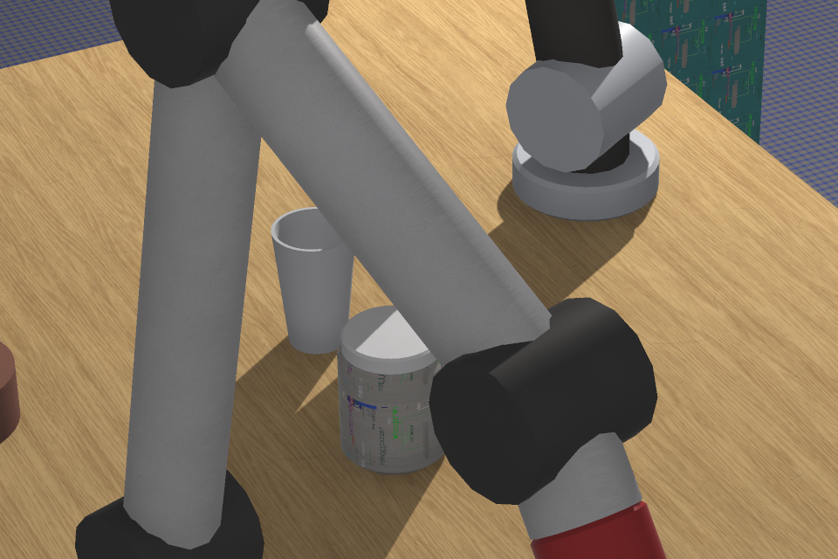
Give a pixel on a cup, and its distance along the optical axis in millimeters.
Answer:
(312, 279), 2310 millimeters

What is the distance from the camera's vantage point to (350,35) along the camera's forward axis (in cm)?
283.9

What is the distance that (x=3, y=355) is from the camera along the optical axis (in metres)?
2.277

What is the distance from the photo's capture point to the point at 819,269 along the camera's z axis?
245.6 centimetres

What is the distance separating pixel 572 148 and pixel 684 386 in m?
0.287

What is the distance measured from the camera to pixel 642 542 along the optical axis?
1.560m

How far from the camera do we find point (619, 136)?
8.218 ft

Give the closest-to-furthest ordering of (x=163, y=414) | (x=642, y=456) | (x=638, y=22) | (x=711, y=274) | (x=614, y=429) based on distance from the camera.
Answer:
1. (x=614, y=429)
2. (x=163, y=414)
3. (x=642, y=456)
4. (x=711, y=274)
5. (x=638, y=22)

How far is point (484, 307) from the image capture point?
1562 mm

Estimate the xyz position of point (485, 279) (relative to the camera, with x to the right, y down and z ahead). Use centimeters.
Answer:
(3.7, 0.0, 156.7)

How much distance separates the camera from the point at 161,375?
1776mm

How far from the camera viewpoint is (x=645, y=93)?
8.260 feet

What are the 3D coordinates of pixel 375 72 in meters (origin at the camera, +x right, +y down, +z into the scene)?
(-0.042, -0.200, 2.771)

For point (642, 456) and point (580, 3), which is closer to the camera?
point (642, 456)

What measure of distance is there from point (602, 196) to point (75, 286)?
18.34 inches

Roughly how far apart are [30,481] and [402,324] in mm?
313

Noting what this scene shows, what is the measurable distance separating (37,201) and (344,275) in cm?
38.5

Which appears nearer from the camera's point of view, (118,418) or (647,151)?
(118,418)
